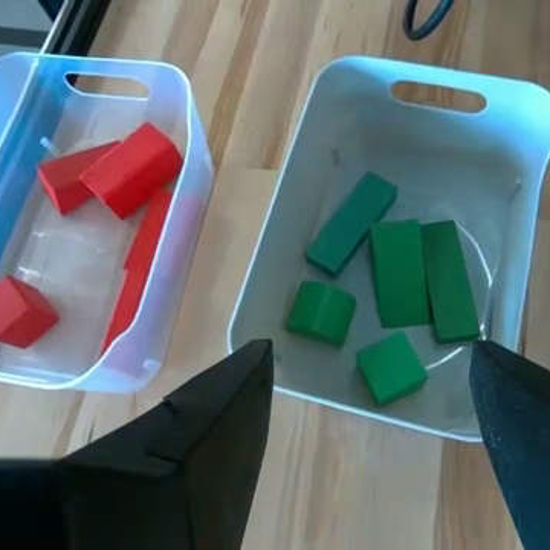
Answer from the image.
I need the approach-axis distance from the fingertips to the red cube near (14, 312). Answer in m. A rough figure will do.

Estimated 0.17 m.

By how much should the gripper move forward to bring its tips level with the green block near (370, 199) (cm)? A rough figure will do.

23 cm from the fingertips.

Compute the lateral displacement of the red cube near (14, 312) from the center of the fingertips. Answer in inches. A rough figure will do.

For the red cube near (14, 312): 8 in to the left.

